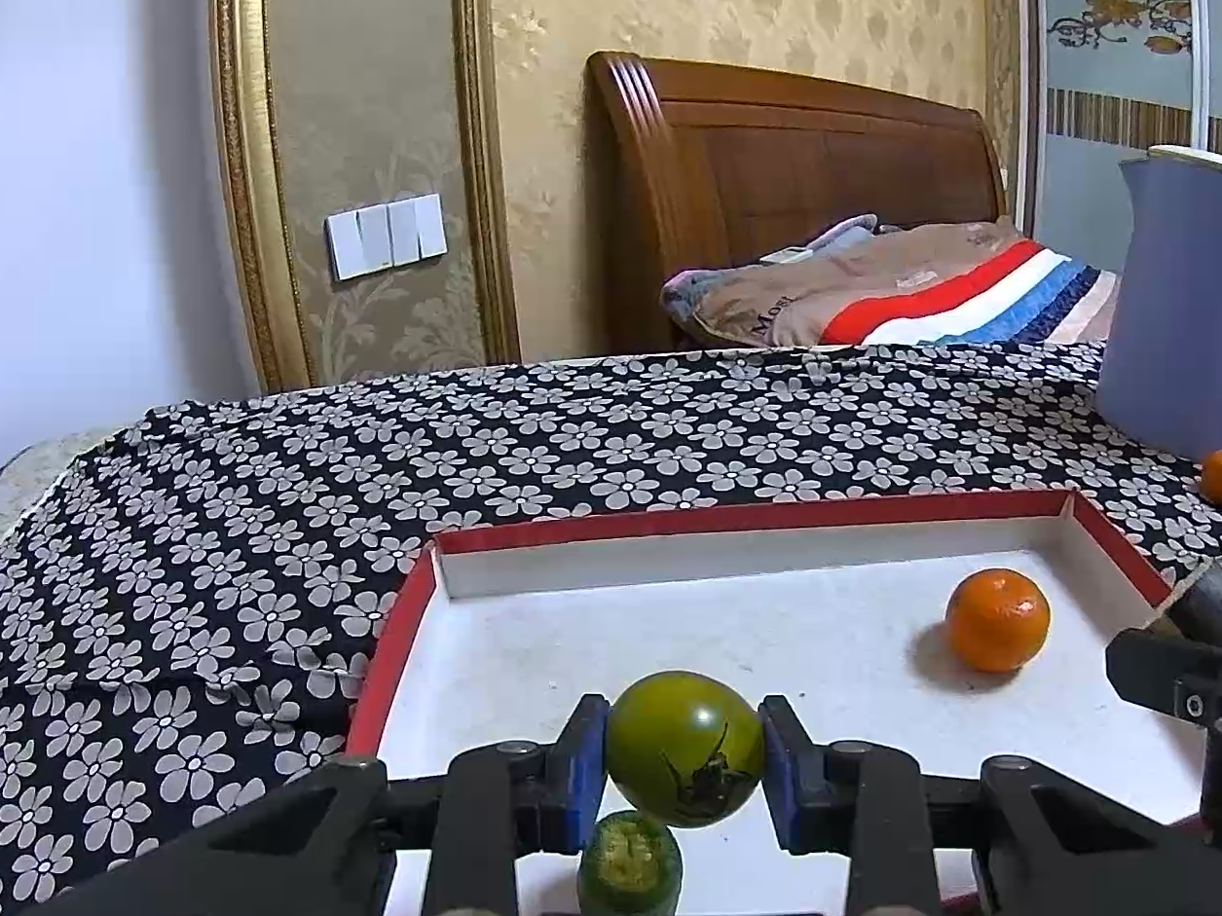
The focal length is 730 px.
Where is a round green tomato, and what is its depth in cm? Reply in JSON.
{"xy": [684, 747], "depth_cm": 13.1}
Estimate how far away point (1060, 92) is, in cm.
262.5
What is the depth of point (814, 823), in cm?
9.9
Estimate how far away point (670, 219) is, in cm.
114.3
